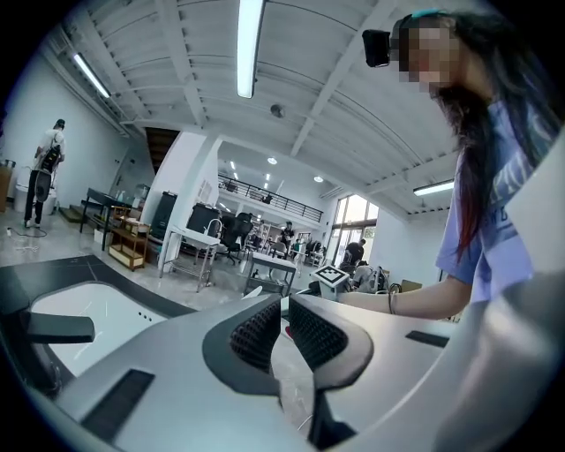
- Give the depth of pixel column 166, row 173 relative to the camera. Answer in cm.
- Looks like 211.4 centimeters.
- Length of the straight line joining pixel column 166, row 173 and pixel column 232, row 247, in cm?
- Looks like 213.3 centimeters.
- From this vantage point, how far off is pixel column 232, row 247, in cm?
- Close to 272.9 centimeters.
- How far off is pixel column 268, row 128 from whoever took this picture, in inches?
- 81.3 inches.
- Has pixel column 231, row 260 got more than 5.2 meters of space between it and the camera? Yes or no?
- No
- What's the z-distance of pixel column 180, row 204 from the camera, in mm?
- The camera is 1880 millimeters from pixel column 180, row 204.
